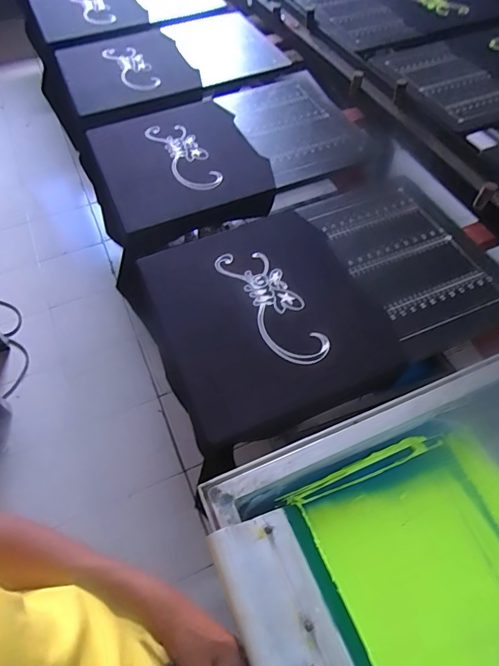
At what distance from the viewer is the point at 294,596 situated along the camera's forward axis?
0.451m

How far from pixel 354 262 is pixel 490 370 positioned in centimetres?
29.3

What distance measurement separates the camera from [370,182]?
897 mm

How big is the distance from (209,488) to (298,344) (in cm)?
26.5

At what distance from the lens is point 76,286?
5.869ft

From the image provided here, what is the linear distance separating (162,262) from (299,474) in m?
0.460

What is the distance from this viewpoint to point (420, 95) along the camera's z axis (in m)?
1.013

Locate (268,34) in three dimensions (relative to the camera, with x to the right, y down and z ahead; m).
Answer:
(0.058, -0.898, 1.309)

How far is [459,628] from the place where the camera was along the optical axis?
446mm

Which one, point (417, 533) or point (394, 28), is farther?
point (394, 28)

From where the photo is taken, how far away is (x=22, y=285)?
178.8 cm

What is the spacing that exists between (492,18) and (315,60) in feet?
1.685

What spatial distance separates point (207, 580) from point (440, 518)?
0.871 meters

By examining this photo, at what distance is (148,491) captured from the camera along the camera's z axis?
1.326 meters

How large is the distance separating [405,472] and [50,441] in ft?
4.242

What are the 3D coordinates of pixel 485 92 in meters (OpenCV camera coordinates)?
(0.586, -0.595, 1.059)

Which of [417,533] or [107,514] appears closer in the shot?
[417,533]

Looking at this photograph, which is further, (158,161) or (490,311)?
(158,161)

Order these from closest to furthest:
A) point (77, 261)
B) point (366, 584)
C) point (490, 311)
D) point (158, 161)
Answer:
1. point (366, 584)
2. point (490, 311)
3. point (158, 161)
4. point (77, 261)

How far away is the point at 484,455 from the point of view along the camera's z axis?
1.847 ft

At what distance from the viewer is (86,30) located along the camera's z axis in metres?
1.382

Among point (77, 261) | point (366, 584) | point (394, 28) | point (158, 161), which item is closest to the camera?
point (366, 584)

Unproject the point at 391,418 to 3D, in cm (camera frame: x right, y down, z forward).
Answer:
(19.7, 11.9, 57.7)
